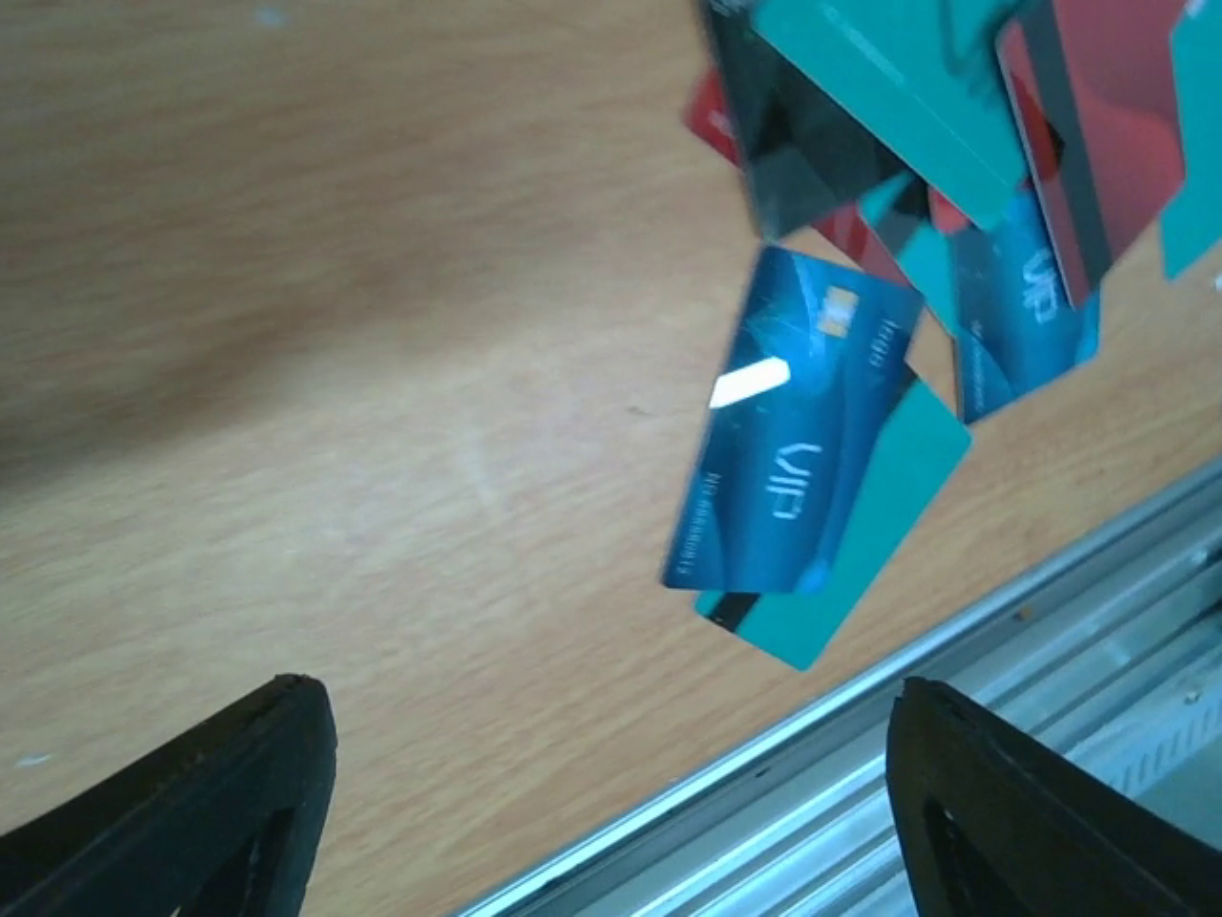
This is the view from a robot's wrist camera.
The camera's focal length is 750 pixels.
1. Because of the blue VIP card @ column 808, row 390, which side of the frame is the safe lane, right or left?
left
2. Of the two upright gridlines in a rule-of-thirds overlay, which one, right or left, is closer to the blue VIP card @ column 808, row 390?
right
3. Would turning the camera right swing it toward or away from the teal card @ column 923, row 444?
toward
